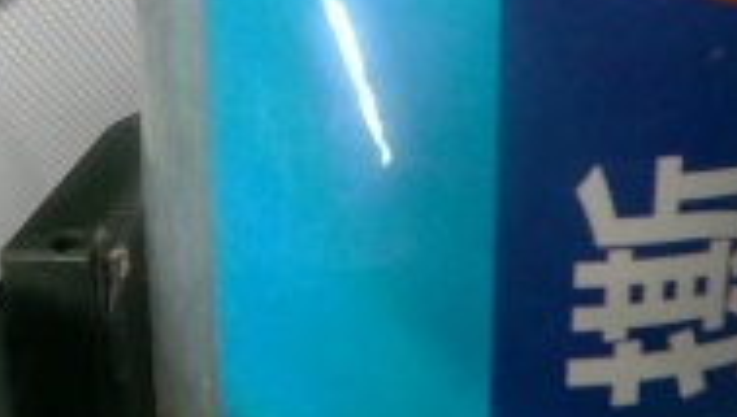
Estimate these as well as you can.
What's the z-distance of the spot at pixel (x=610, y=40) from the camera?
52 millimeters
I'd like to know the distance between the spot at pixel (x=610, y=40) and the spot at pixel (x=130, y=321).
46 millimeters
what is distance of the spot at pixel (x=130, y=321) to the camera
73 millimeters
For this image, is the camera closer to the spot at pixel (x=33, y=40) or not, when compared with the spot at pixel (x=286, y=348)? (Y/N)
N
